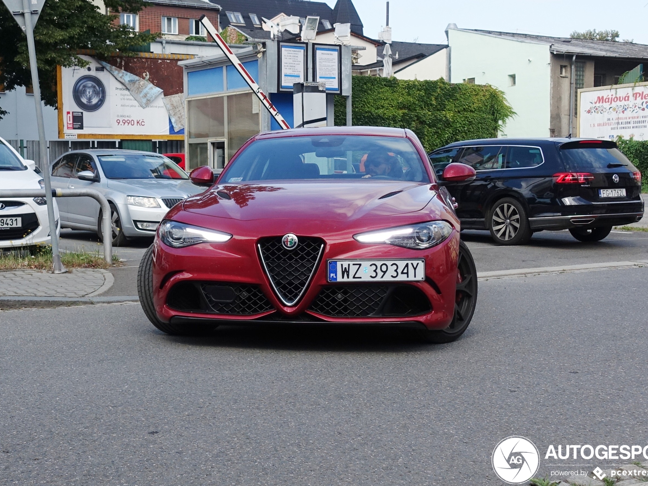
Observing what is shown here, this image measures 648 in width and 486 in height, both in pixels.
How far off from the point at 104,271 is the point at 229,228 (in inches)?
183

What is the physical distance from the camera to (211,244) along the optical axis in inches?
216

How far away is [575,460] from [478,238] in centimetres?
1173

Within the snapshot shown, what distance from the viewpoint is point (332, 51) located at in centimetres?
2397

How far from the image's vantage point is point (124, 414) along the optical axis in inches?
166

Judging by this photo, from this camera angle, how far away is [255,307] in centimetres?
549

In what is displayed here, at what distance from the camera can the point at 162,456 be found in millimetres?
3599

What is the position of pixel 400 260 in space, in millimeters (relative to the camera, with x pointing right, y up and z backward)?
(454, -107, -5371)

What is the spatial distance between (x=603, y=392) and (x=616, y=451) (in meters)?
1.03

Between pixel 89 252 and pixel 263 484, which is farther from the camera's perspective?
pixel 89 252

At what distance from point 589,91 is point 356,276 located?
120 ft

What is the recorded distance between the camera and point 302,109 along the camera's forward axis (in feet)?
51.7

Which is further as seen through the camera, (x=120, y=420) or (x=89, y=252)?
(x=89, y=252)

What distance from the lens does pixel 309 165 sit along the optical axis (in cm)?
679

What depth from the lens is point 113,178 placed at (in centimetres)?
1425

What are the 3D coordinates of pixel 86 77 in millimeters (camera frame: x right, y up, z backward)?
(-7508, 5233, -28525)

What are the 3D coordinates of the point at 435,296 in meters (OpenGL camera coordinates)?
(0.68, -0.33, -5.51)

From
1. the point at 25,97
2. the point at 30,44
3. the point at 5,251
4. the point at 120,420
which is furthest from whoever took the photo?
the point at 25,97

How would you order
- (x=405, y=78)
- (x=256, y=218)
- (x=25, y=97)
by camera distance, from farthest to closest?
1. (x=405, y=78)
2. (x=25, y=97)
3. (x=256, y=218)

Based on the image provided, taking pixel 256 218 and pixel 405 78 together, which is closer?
pixel 256 218

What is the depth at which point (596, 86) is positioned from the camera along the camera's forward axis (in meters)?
46.4

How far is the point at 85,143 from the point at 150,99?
8.89 metres

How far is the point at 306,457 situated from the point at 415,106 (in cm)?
3407
